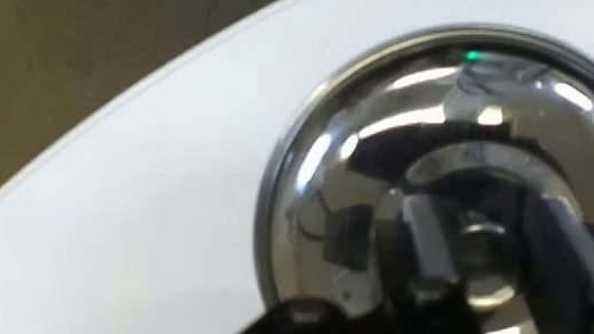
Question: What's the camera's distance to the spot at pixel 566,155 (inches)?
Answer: Its depth is about 7.3 in.

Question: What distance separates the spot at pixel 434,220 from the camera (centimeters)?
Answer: The depth is 15.9 cm.

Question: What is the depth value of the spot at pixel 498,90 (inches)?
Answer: The depth is 7.3 in.

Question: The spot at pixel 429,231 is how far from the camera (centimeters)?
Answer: The depth is 15.5 cm.

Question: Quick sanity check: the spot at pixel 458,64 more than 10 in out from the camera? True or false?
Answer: False.

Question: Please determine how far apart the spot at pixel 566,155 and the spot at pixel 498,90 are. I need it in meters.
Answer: It comes to 0.021 m.

